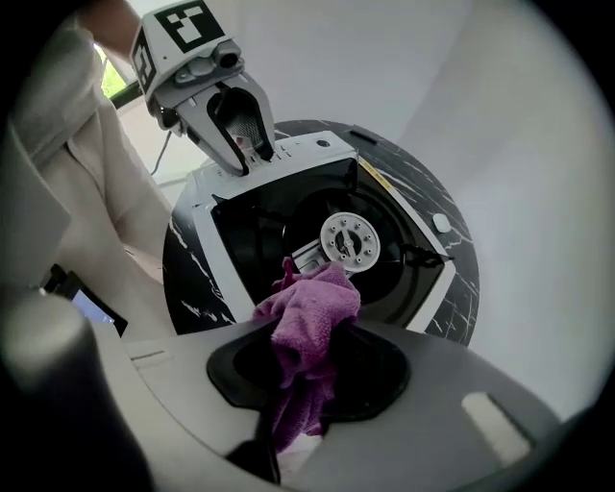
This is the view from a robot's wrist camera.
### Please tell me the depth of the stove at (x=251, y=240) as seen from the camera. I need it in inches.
around 5.1 in

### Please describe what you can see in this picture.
A gripper holds a purple cloth over a stove with a black top and a round metal burner on a black marble-patterned table, while a second gripper is at the stove's far edge.

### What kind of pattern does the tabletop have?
White marble-like veins on black

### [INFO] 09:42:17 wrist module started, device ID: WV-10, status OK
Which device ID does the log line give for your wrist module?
The device ID is WV-10.

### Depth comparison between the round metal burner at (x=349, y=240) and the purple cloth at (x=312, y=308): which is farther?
the round metal burner

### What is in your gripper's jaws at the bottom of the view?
A purple cloth

